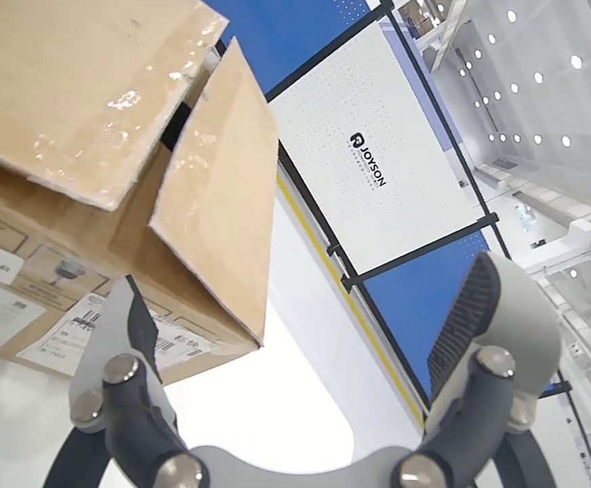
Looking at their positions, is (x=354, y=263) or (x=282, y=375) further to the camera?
(x=354, y=263)

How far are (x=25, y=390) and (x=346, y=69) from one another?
237.3cm

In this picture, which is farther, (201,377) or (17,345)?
(201,377)

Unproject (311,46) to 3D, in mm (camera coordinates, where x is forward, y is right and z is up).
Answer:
(2189, 92, 1323)

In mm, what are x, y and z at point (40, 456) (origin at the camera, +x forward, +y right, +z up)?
(231, -180, -150)

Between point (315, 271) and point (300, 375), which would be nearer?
point (300, 375)

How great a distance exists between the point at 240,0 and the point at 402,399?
308.1 centimetres

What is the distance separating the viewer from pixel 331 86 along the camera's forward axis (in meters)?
2.25

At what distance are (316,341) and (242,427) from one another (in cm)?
148.0

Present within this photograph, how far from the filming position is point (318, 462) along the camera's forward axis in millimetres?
450

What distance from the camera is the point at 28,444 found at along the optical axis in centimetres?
23.0

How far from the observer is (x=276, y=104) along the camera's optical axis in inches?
95.37

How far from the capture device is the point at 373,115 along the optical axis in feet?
7.27

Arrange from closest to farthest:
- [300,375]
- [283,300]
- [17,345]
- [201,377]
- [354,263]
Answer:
[17,345]
[201,377]
[300,375]
[283,300]
[354,263]

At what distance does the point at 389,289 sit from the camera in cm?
257.3

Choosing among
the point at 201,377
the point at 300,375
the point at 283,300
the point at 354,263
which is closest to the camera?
the point at 201,377

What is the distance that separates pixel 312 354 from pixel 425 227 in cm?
124.8

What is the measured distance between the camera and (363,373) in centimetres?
207.2

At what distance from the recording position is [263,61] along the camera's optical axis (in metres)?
2.34

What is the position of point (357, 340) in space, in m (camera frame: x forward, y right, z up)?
(2.212, 0.403, -0.675)

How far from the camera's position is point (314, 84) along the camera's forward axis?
228.1 cm

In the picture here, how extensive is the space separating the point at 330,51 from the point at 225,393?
91.17 inches

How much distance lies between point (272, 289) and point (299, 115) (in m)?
1.37
